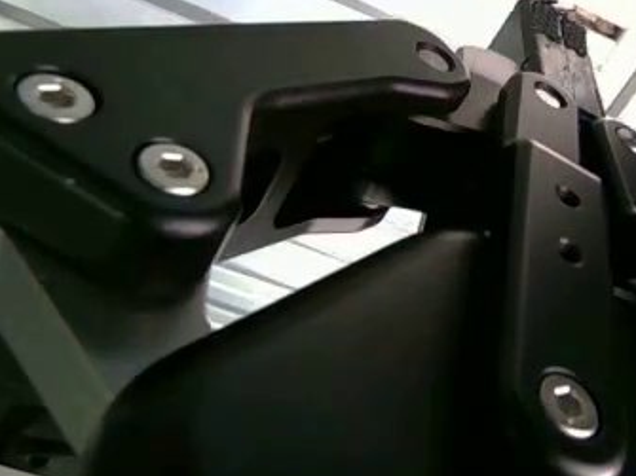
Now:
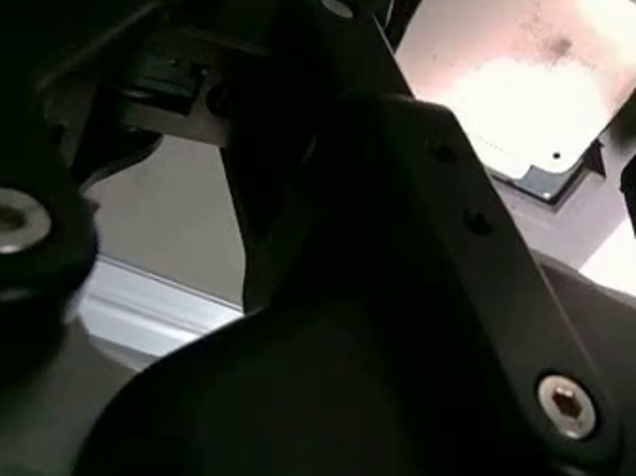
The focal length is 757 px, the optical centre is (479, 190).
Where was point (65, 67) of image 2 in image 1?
on the gripper
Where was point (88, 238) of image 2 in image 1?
on the gripper
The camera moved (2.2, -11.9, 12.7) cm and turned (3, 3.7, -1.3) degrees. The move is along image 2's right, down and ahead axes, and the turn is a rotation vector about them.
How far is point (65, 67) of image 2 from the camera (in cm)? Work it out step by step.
Same point in image 1: it moves with the camera, so can't triangulate
Depth: about 7.7 cm
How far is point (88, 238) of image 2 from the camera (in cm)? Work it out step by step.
Same point in image 1: it moves with the camera, so can't triangulate
Depth: about 6.3 cm
